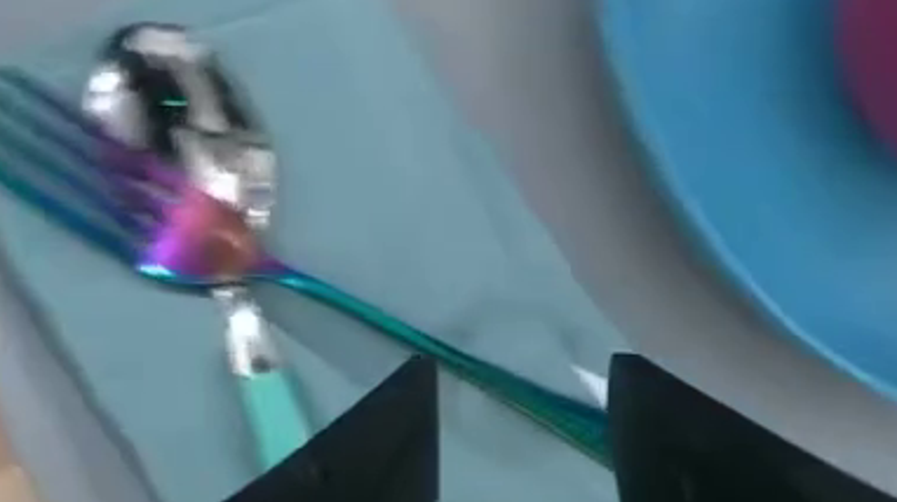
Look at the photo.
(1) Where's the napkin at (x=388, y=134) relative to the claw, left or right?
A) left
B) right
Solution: A)
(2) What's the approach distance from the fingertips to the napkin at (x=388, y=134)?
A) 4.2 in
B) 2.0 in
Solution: A)
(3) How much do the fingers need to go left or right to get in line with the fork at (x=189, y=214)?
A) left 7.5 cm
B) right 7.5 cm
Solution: A)
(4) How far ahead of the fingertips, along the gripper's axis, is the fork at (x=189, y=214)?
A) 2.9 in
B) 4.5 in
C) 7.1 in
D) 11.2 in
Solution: A)
